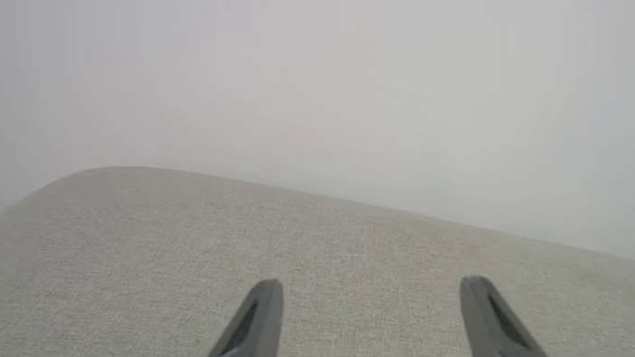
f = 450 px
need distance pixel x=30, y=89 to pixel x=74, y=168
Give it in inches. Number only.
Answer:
4.6
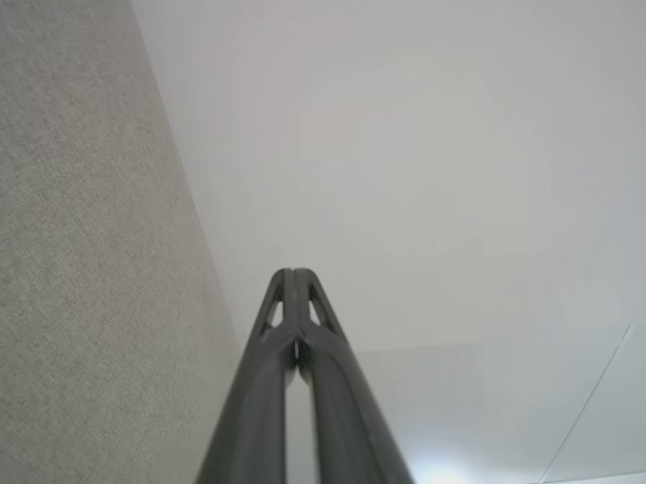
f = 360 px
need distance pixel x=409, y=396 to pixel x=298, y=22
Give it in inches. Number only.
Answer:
36.6
